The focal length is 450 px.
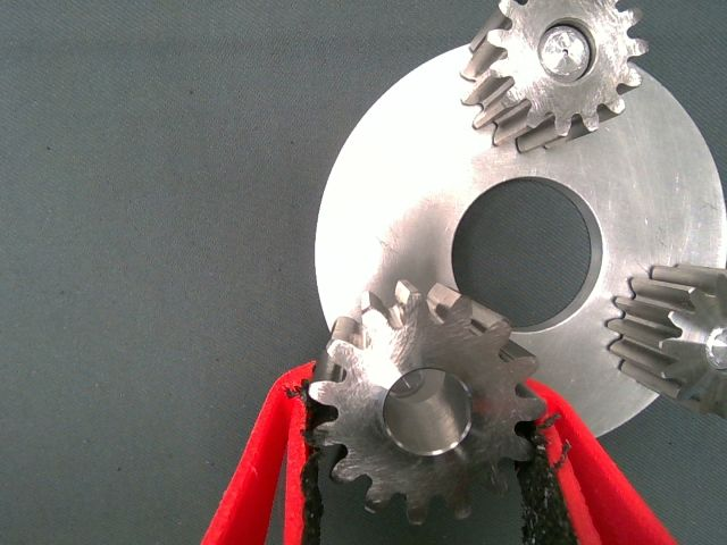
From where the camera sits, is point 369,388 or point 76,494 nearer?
point 369,388

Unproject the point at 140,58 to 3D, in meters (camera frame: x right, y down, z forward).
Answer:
(-0.073, -0.070, 0.140)

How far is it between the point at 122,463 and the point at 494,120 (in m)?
0.171

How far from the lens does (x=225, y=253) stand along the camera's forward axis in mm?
147

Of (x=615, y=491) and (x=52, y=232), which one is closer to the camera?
(x=615, y=491)

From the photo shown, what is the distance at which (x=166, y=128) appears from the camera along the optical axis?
0.142 m

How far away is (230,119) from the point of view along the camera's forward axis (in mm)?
143

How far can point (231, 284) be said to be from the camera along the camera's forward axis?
0.488 ft

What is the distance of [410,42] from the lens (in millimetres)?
143

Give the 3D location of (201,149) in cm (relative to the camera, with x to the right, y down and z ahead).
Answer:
(-5.5, -4.2, 14.3)

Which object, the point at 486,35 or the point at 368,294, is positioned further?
the point at 486,35

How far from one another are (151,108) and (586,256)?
15.4cm

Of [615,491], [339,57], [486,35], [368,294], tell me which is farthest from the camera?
[339,57]

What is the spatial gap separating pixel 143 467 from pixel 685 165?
0.214m

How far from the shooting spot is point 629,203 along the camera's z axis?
0.484 ft

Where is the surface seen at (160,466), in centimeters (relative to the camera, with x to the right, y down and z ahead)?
(-7.4, 6.6, 15.5)

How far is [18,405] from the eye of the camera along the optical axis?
15.0 cm

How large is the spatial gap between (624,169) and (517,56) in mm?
61

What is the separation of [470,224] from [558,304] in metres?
0.043

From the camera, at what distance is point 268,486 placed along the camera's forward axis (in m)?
0.072

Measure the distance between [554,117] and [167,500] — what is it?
176 mm

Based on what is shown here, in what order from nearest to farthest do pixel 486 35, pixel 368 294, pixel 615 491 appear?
1. pixel 615 491
2. pixel 368 294
3. pixel 486 35

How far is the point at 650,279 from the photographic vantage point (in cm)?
14.3
